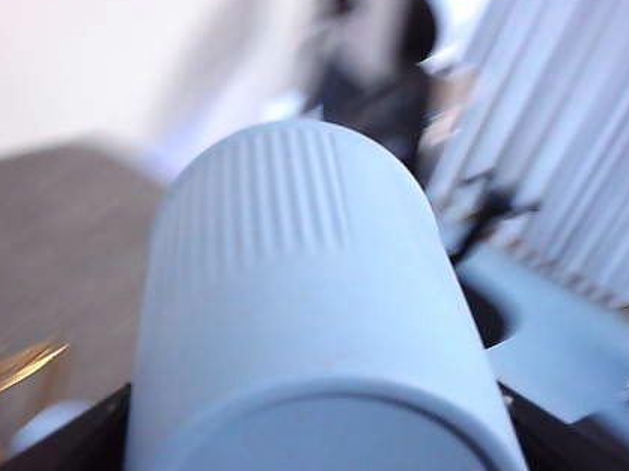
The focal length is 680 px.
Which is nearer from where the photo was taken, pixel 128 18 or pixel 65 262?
pixel 65 262

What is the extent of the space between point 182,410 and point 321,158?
0.056 m

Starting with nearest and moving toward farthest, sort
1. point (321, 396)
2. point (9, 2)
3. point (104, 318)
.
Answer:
point (321, 396), point (104, 318), point (9, 2)

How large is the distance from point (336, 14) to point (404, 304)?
4.242ft

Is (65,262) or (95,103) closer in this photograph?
(65,262)

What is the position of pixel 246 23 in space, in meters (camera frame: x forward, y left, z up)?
(1.373, 0.135, 0.419)

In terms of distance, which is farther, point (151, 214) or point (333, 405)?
point (151, 214)

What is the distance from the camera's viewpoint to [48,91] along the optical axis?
1011mm

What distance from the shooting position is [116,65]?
1.111 metres

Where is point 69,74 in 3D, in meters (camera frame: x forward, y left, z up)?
(1.028, 0.363, 0.239)

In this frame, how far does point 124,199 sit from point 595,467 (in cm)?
97.3

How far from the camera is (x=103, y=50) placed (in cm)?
106.2

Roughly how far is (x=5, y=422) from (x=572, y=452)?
1.428ft

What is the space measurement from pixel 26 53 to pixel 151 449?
966 millimetres

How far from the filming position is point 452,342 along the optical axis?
0.095 metres

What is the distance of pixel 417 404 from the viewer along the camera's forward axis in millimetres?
84

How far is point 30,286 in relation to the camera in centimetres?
77.1

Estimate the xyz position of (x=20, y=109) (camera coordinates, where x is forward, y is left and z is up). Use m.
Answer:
(0.981, 0.417, 0.179)

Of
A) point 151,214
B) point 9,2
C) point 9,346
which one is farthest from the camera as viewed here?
point 151,214

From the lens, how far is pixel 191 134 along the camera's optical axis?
142.5 centimetres

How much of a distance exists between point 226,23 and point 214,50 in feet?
0.180

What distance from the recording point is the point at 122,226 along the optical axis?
3.111ft

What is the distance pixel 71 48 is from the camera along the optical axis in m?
1.002
